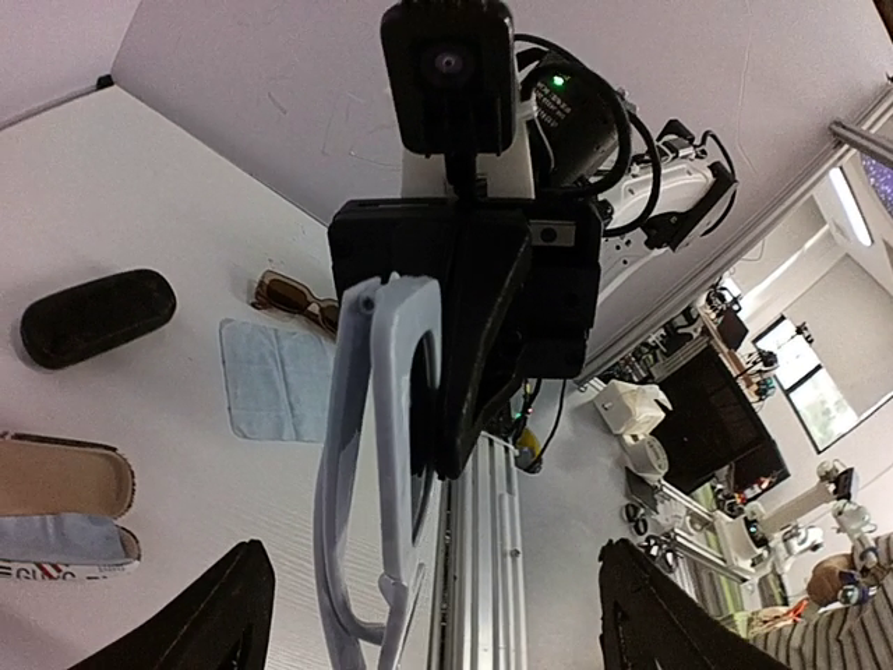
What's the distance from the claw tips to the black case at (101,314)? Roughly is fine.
I'd put it at 39 centimeters.
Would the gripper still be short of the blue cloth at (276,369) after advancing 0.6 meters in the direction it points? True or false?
false
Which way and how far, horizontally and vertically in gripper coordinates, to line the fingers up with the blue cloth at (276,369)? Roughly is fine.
In the tool frame, pointing the fingers straight at the blue cloth at (276,369) calls for a shift of 17 centimeters left and 16 centimeters down.
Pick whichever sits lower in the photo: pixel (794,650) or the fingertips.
In the photo, pixel (794,650) appears lower than the fingertips.
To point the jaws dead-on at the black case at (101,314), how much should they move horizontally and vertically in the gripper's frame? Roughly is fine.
The alignment correction needed for the black case at (101,314) in the gripper's own frame is 29 centimeters left and 5 centimeters down.
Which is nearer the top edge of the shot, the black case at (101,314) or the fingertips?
The black case at (101,314) is closer to the top edge than the fingertips.
